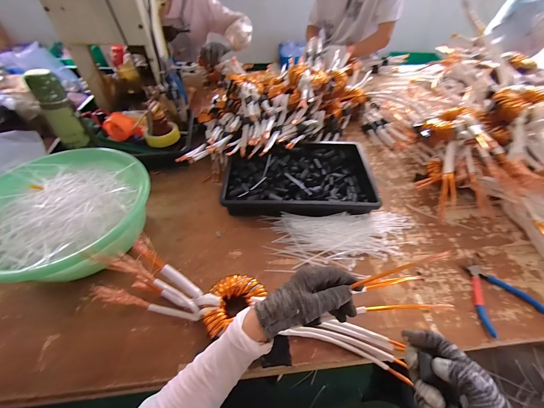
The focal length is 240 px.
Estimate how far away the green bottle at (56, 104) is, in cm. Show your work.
Edge pixels: (36, 68), (79, 148)
Physical size: about 21.5 cm
Apparent size = sqrt((79 - 36)^2 + (148 - 68)^2) = 91 px
Distance = focal length * physical size / apparent size = 240 * 21.5 / 91 = 56.7 cm
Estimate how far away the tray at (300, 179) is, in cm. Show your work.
Edge pixels: (219, 197), (376, 189)
Physical size: about 41.8 cm
Apparent size = sqrt((376 - 219)^2 + (197 - 189)^2) = 157 px
Distance = focal length * physical size / apparent size = 240 * 41.8 / 157 = 63.9 cm
